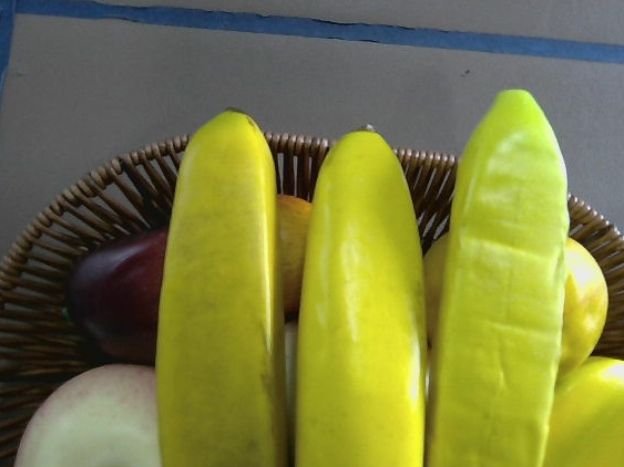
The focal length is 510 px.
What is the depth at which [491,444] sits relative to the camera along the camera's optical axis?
0.144 m

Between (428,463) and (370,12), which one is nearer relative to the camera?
(428,463)

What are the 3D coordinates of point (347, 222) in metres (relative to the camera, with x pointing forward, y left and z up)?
(0.160, -0.011, 0.003)

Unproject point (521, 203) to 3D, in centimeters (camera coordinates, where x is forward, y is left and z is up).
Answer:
(15.3, -6.2, 0.9)

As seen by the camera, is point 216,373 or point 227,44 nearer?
point 216,373

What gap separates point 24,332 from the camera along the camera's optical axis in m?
0.224

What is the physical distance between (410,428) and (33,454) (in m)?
0.134

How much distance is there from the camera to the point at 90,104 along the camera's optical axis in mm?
264

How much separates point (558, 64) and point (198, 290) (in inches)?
8.93

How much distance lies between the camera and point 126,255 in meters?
0.202

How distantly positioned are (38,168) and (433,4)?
0.223 meters

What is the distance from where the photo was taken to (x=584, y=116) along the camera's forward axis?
27.1 centimetres

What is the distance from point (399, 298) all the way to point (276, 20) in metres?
0.181

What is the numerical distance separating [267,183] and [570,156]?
17.8 cm

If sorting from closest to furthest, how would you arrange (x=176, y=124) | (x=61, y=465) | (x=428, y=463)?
(x=428, y=463)
(x=61, y=465)
(x=176, y=124)

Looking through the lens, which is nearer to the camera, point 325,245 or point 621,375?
point 325,245

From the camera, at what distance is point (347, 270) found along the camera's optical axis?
0.154m

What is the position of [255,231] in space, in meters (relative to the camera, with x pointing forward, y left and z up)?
(0.165, 0.018, 0.001)

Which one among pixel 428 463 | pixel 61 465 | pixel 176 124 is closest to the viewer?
pixel 428 463

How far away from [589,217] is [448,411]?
0.409 feet

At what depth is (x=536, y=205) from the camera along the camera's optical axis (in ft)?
0.500

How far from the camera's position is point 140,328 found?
19.8cm

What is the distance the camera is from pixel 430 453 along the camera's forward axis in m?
0.148
